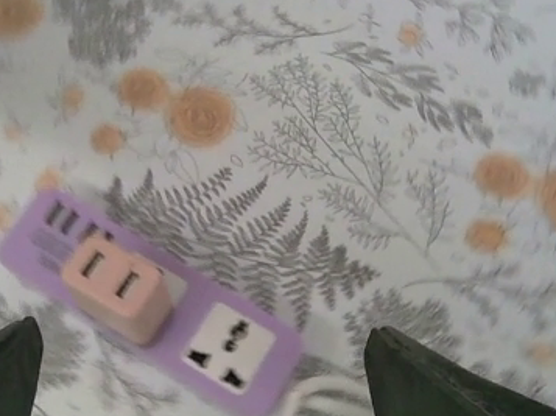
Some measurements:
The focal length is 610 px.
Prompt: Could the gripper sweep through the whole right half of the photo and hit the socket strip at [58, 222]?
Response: no

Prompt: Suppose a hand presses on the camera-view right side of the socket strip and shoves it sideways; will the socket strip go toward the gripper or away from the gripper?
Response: away from the gripper

